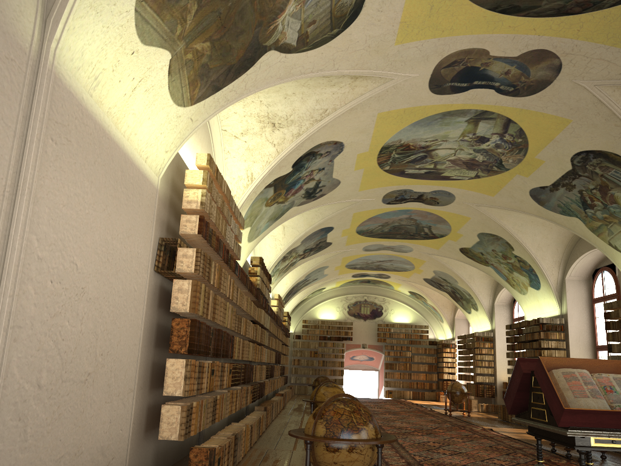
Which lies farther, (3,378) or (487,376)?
(487,376)

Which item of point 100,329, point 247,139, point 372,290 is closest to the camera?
point 100,329

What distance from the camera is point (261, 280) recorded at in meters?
15.8

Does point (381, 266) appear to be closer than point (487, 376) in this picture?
No

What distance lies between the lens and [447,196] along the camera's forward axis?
17831mm

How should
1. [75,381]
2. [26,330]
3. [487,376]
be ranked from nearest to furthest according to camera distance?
1. [26,330]
2. [75,381]
3. [487,376]

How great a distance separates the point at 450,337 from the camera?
35.3 metres

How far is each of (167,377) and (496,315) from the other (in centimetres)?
2268

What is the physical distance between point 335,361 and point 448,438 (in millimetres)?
21052

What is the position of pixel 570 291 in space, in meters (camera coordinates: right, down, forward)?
(9.34, 1.71, 19.27)

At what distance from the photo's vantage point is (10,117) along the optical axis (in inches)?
159

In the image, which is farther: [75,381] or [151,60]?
[151,60]

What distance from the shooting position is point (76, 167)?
16.2 ft

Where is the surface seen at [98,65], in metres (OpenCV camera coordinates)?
(-2.03, -1.70, 5.14)

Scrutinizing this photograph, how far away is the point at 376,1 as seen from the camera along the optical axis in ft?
26.1

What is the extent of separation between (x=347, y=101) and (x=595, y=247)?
36.3ft

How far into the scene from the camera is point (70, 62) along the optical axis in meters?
4.72

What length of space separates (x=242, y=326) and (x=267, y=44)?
6727 millimetres

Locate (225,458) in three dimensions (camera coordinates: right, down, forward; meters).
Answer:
(-1.27, 3.21, 8.04)

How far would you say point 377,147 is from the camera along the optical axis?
13.7 m

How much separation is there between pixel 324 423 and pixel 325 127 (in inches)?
280

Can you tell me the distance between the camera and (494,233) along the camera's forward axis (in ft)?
64.7

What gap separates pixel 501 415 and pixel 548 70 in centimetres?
1563
